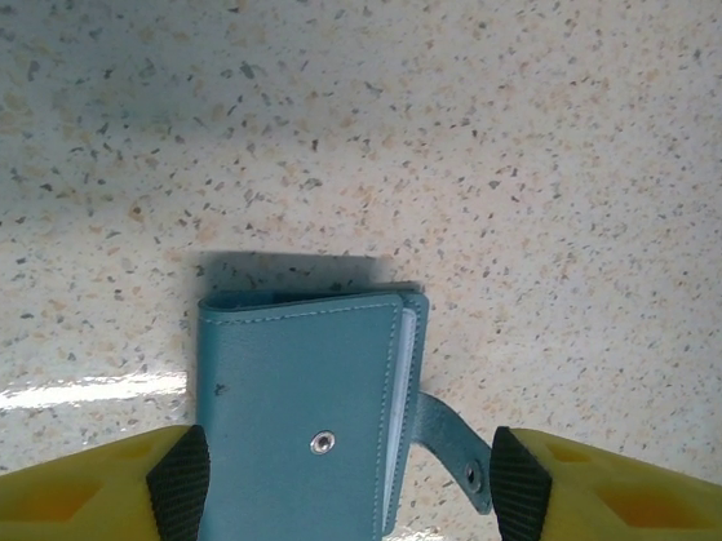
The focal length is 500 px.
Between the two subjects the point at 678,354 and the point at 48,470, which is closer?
the point at 48,470

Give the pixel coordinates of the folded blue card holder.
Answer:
[304,424]

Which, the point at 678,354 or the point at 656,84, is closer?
the point at 656,84

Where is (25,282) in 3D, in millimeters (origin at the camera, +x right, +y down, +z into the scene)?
(-93, 3, 134)

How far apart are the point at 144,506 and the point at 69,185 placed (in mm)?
100

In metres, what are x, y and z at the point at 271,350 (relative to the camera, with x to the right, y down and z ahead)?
(-0.027, 0.024, 0.149)

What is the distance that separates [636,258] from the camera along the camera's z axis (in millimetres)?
232

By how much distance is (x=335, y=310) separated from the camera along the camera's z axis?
15.8 centimetres

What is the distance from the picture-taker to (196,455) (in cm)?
8.7

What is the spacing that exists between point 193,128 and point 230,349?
64mm

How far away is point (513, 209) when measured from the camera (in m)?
0.20

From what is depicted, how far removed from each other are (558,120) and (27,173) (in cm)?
17.9

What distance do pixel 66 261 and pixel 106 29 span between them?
63 millimetres

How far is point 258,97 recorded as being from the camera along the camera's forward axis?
147 mm

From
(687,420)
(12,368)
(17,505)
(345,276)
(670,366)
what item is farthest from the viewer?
(687,420)

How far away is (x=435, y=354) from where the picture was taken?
0.20 metres

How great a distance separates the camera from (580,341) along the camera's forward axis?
232 millimetres

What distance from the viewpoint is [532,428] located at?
0.23 meters
